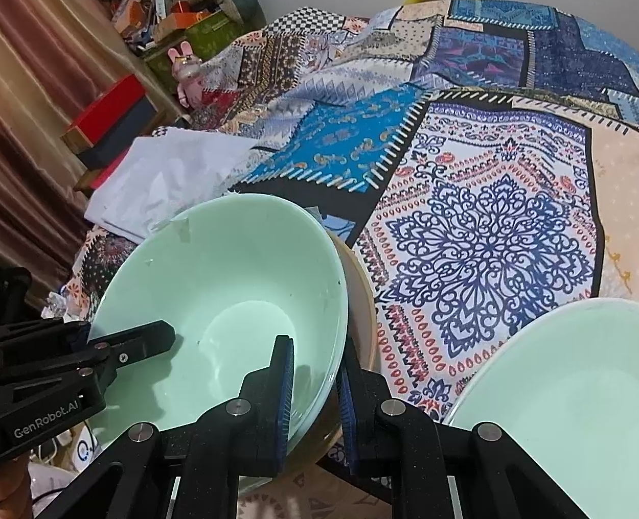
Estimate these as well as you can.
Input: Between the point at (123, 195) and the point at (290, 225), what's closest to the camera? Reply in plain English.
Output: Of the point at (123, 195) and the point at (290, 225), the lower depth value goes to the point at (290, 225).
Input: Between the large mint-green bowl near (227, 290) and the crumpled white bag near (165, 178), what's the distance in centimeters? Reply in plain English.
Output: The crumpled white bag near (165, 178) lies at a distance from the large mint-green bowl near (227, 290) of about 54.3 cm.
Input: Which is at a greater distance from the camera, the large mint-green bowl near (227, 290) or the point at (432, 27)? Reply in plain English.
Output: In this photo, of the large mint-green bowl near (227, 290) and the point at (432, 27), the more distant one is the point at (432, 27).
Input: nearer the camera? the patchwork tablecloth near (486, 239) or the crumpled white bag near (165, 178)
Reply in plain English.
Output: Of the two, the patchwork tablecloth near (486, 239) and the crumpled white bag near (165, 178), the one nearest the camera is the patchwork tablecloth.
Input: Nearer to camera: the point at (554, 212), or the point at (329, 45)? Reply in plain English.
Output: Of the point at (554, 212) and the point at (329, 45), nearest the camera position is the point at (554, 212).
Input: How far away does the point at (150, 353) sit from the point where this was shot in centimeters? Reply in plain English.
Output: From the viewpoint of this photo, the point at (150, 353) is 14.6 cm away.
